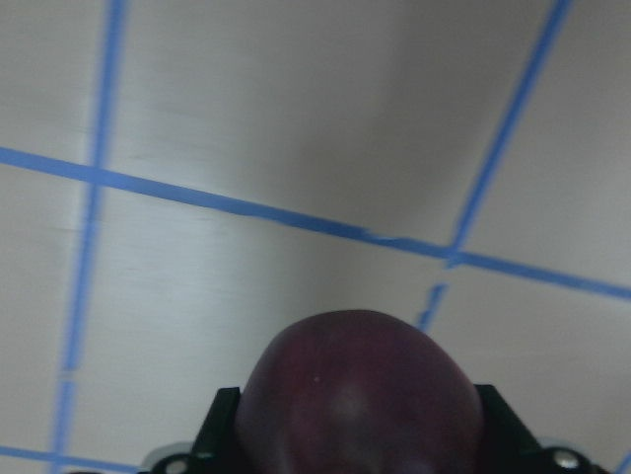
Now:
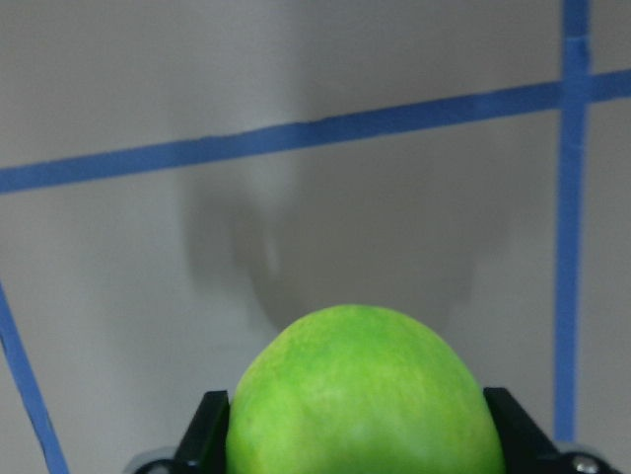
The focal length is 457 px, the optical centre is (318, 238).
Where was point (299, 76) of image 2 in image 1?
out of view
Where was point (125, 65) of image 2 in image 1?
out of view
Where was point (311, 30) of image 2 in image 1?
out of view
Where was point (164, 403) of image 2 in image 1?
out of view
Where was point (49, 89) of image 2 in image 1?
out of view
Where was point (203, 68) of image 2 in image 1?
out of view
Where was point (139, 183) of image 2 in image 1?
out of view
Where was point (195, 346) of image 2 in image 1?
out of view
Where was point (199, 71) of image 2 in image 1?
out of view
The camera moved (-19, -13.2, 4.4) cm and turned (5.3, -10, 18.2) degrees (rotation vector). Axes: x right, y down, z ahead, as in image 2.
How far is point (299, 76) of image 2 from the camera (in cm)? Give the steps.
Same point in image 1: out of view, so can't triangulate
Estimated depth ≈ 18.8 cm
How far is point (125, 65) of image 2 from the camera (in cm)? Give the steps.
Same point in image 1: out of view, so can't triangulate
Estimated depth ≈ 18.5 cm
